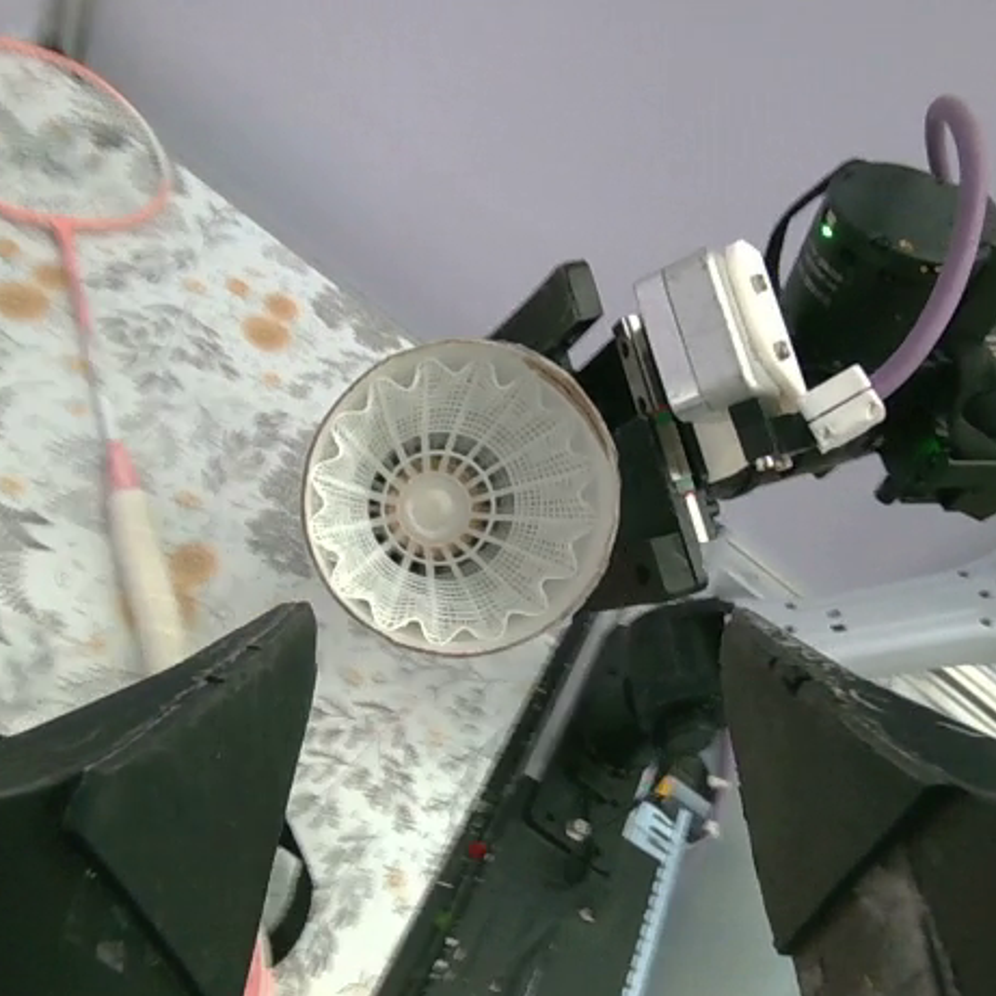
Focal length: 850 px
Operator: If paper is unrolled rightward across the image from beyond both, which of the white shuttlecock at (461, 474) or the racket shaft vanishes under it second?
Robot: the white shuttlecock
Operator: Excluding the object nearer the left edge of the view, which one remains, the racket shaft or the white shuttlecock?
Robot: the white shuttlecock
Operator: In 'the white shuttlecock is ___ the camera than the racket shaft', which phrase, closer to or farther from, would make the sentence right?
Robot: closer to
